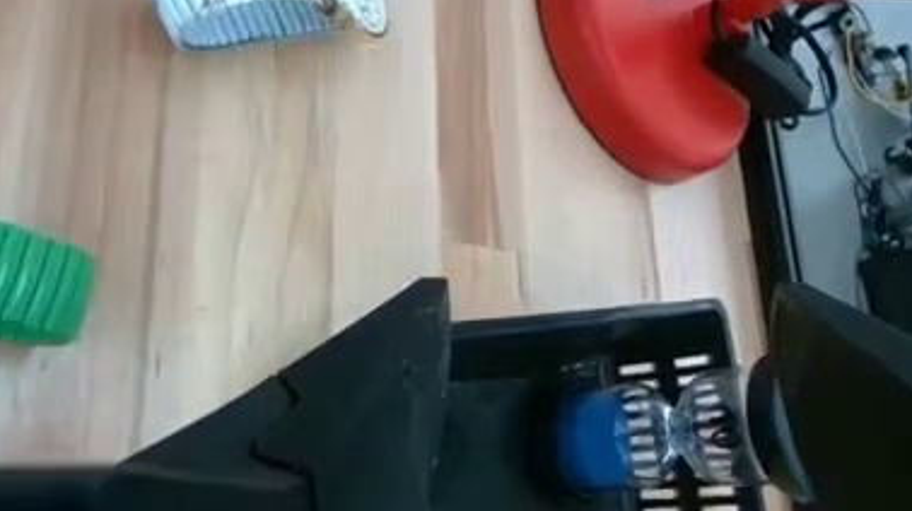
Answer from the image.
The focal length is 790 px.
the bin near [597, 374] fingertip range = 192 mm
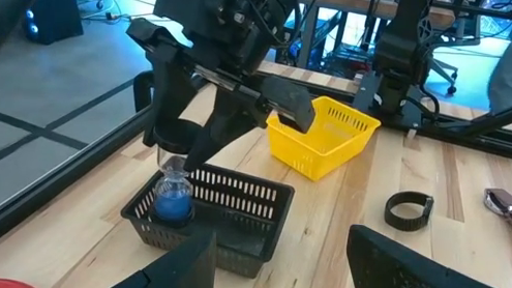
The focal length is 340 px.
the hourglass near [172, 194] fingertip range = 237 mm
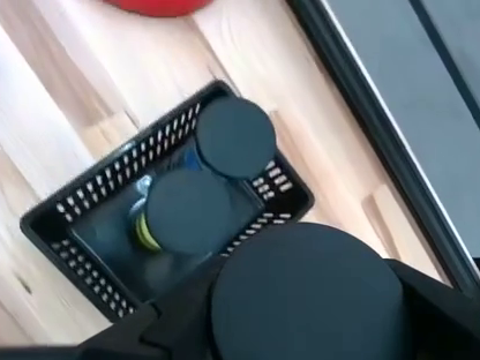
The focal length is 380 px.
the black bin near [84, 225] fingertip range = 205 mm
